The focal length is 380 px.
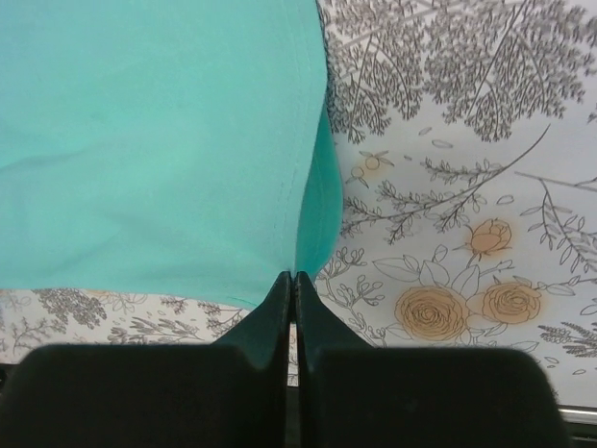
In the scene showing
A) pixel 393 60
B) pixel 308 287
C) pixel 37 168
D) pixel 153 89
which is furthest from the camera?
pixel 37 168

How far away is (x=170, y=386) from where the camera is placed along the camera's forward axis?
31 mm

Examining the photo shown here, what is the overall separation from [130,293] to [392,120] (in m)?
0.237

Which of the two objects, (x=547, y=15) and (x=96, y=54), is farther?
(x=96, y=54)

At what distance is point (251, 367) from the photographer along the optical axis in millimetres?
42

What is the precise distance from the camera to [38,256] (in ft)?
0.970

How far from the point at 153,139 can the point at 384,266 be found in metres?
0.151

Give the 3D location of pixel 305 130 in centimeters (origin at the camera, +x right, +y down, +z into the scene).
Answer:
(0.3, -4.6, 18.9)

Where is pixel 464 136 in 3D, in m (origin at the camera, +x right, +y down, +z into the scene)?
(0.073, -0.039, 0.166)

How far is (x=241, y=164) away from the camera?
8.21 inches

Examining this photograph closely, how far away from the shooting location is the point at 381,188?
19.0 centimetres

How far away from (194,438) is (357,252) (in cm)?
18.6

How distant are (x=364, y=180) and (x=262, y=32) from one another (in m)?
0.085

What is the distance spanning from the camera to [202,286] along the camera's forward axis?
0.257 meters

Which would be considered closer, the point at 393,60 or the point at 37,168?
the point at 393,60

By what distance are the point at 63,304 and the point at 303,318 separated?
324mm

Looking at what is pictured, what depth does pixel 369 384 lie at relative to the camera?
31mm

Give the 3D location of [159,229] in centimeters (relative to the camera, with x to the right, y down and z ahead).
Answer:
(-9.0, 0.3, 24.4)

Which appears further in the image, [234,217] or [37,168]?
[37,168]

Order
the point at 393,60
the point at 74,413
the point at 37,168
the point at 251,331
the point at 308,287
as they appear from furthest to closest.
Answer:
the point at 37,168 → the point at 393,60 → the point at 308,287 → the point at 251,331 → the point at 74,413

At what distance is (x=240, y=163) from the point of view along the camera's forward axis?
20.9cm

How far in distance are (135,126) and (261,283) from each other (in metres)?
0.120

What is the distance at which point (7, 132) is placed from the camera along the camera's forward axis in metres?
0.257
